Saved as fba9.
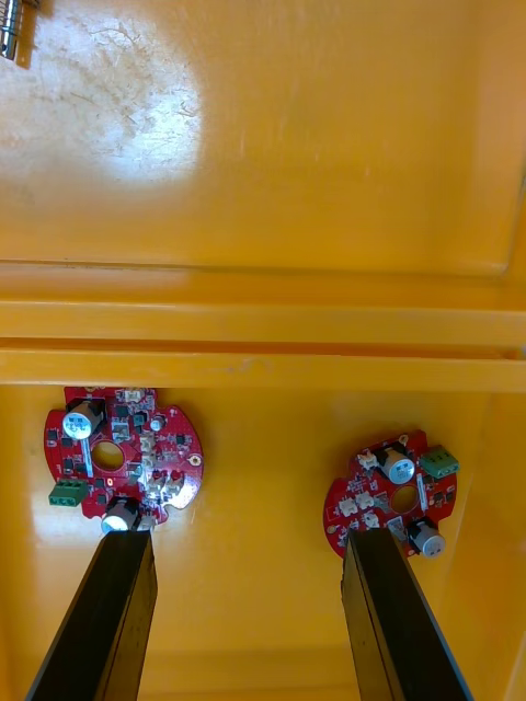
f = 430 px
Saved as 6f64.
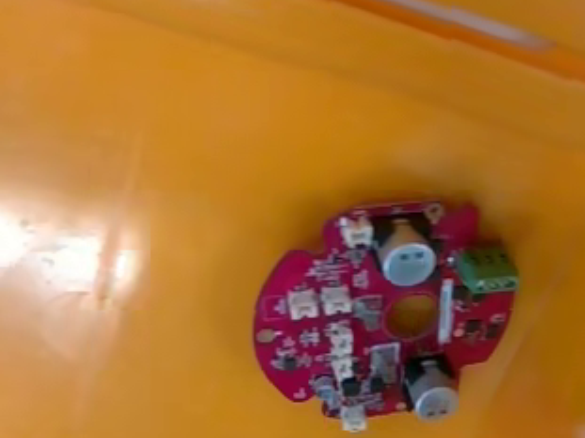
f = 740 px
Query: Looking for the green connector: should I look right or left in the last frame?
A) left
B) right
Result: B)
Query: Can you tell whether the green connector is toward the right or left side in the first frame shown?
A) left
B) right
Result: A)
